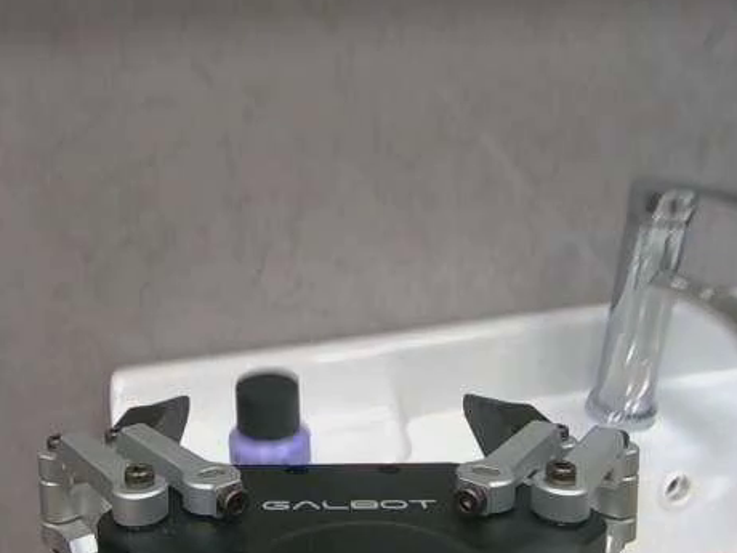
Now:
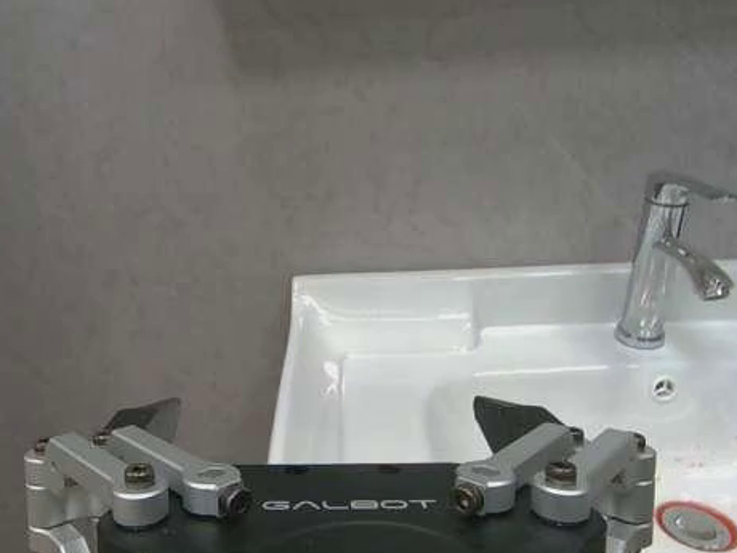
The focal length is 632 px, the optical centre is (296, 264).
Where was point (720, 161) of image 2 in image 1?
[689, 163]
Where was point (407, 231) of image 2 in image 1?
[289, 285]
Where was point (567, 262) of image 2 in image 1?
[512, 312]
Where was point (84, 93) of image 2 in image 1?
out of view
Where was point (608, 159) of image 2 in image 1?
[558, 165]
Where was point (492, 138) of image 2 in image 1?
[405, 139]
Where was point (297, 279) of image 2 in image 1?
[120, 374]
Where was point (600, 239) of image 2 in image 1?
[551, 277]
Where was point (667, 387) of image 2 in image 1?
[679, 487]
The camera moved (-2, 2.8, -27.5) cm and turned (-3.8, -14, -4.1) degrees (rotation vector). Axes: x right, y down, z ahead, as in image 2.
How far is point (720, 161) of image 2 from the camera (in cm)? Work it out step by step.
In image 1: (689, 163)
Lens distortion: small
Corrected for the turn = (689, 163) rotated by (3.8, 14, 4.1) degrees = (966, 133)
Parallax in x = 966 - 720 = 246 px
Pixels from centre = 966 - 296 = 670 px
Depth = (focal length × move right - pixels from centre × move ahead) / parallax = (632 × (-2) - 670 × (-27.5)) / 246 = (-1264 - (-18425)) / 246 = 17161 / 246 = 69.8 cm
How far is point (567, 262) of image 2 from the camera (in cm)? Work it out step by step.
In image 1: (512, 312)
Lens distortion: small
Corrected for the turn = (512, 312) rotated by (3.8, 14, 4.1) degrees = (700, 296)
Parallax in x = 700 - 567 = 133 px
Pixels from centre = 700 - 296 = 404 px
Depth = (focal length × move right - pixels from centre × move ahead) / parallax = (632 × (-2) - 404 × (-27.5)) / 133 = (-1264 - (-11110)) / 133 = 9846 / 133 = 74.0 cm
